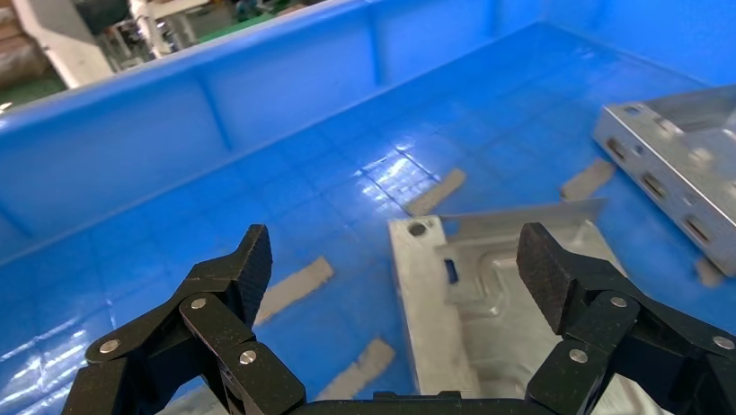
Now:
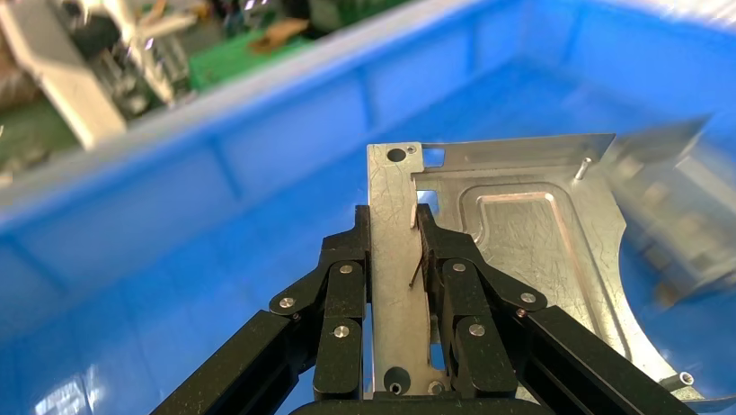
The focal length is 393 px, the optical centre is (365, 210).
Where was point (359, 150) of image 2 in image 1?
[363, 108]
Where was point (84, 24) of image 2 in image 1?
out of view
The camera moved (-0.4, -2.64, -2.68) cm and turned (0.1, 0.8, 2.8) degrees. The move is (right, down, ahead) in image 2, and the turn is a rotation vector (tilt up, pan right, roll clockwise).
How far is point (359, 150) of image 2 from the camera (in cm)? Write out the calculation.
In image 1: (363, 108)
Lens distortion: small
Corrected for the turn = (363, 108) rotated by (-0.1, -0.8, -2.8) degrees = (353, 109)
Disparity in y = 109 - 150 = -41 px
Pixels from centre = 109 - 210 = -101 px
Depth = (focal length · move down - pixels from centre · move ahead) / disparity = (393 · (-2.64) - (-101) · (-2.68)) / (-41) = (-1037.52 - 270.68) / (-41) = -1308.2 / (-41) = 31.9 cm
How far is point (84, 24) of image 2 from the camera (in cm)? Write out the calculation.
In image 1: out of view, so can't triangulate
Estimated depth ≈ 106.7 cm
